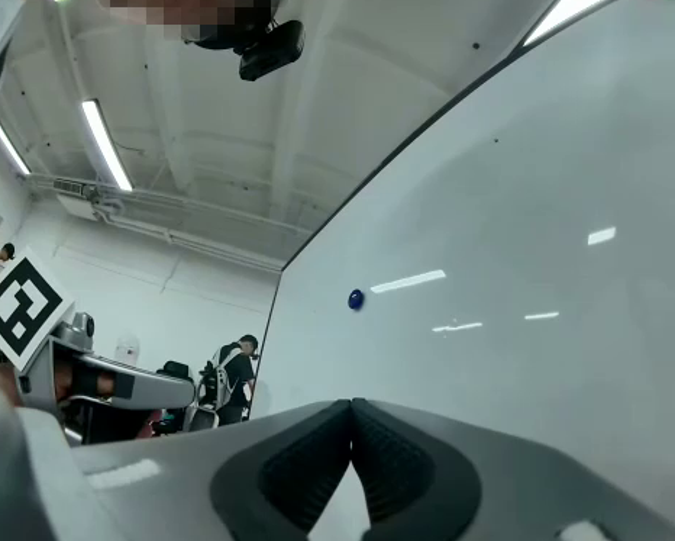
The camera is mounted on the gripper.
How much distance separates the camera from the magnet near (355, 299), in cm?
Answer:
The camera is separated from the magnet near (355, 299) by 30.5 cm.
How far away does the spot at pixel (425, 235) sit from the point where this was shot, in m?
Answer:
Seen from the camera, the spot at pixel (425, 235) lies at a depth of 0.237 m.
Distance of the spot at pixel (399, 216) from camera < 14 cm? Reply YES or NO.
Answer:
NO.
